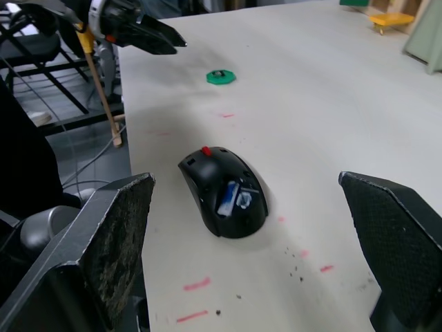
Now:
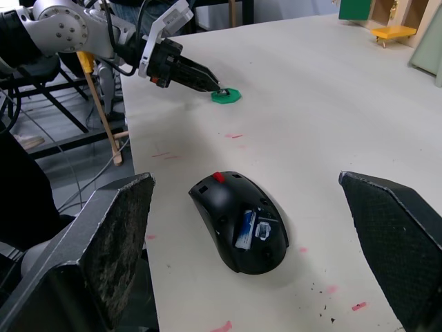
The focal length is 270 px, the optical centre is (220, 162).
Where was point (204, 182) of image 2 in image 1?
[193, 155]
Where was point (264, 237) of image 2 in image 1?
[244, 206]
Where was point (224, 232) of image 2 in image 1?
[207, 200]
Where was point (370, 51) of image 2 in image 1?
[367, 38]
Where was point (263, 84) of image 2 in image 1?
[258, 66]
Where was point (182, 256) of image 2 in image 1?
[169, 222]
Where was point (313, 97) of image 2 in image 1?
[306, 81]
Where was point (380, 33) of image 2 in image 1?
[378, 20]
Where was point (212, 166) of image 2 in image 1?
[201, 141]
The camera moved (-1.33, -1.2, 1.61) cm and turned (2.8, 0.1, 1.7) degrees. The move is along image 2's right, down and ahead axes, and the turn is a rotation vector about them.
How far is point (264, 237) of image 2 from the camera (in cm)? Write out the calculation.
Match in image 1: (244, 206)
Lens distortion: small
With the camera's turn undone = (244, 206) rotated by (-2.8, -0.1, -1.7) degrees = (245, 219)
Shift in x = 245 - 264 = -19 px
Pixels from centre = 245 - 220 = 25 px
Depth = (focal length * move right - pixels from centre * move ahead) / shift = (270 * (-1.33) - 25 * 1.61) / (-19) = (-359.1 - 40.25) / (-19) = -399.35 / (-19) = 21.0 cm
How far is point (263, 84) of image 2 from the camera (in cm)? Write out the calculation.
Match in image 1: (258, 66)
Lens distortion: small
With the camera's turn undone = (258, 66) rotated by (-2.8, -0.1, -1.7) degrees = (254, 80)
Shift in x = 254 - 263 = -9 px, too small to triangulate
Depth by eye ≈ 47.7 cm
